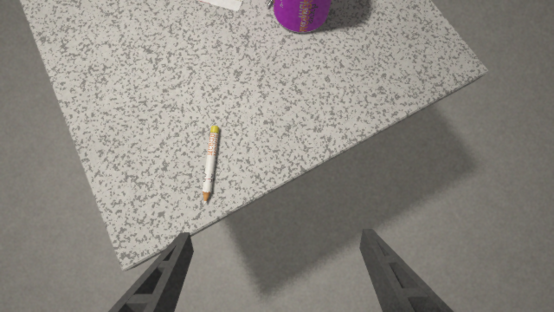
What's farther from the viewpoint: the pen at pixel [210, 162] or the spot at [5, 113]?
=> Of the pair the pen at pixel [210, 162] and the spot at [5, 113], the one farther out is the spot at [5, 113].
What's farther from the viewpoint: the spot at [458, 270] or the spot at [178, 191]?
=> Of the pair the spot at [458, 270] and the spot at [178, 191], the one farther out is the spot at [458, 270].
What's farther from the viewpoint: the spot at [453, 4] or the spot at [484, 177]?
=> Of the pair the spot at [453, 4] and the spot at [484, 177], the one farther out is the spot at [453, 4].
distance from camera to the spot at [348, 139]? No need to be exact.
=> Relative to the camera, the spot at [348, 139] sits at a depth of 30 cm.
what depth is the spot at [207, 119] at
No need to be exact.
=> The spot at [207, 119] lies at roughly 30 cm from the camera.
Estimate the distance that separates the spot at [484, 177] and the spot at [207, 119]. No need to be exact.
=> From the spot at [484, 177] to the spot at [207, 119] it is 113 cm.
